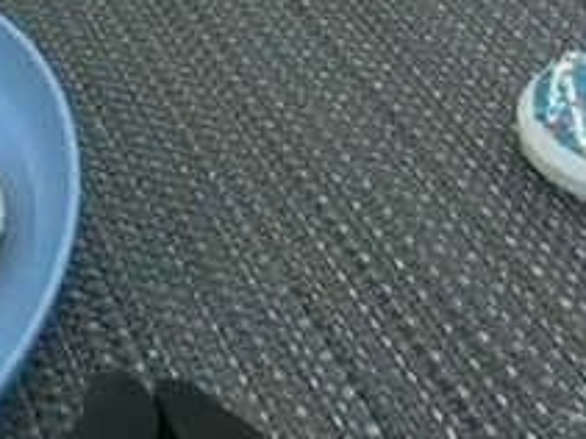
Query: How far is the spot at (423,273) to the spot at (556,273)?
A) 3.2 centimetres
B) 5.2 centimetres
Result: A) 3.2 centimetres
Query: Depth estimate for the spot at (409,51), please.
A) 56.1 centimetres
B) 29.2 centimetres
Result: B) 29.2 centimetres
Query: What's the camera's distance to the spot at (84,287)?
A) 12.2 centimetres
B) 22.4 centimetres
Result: B) 22.4 centimetres
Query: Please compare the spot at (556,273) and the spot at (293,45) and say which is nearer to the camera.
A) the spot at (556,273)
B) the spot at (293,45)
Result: A) the spot at (556,273)
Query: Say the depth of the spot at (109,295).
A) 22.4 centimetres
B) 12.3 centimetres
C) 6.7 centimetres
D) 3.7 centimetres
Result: A) 22.4 centimetres
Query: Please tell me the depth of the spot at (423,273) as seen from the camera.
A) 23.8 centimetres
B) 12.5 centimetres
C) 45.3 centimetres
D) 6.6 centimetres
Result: A) 23.8 centimetres
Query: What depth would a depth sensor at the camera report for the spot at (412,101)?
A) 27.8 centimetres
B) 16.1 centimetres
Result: A) 27.8 centimetres
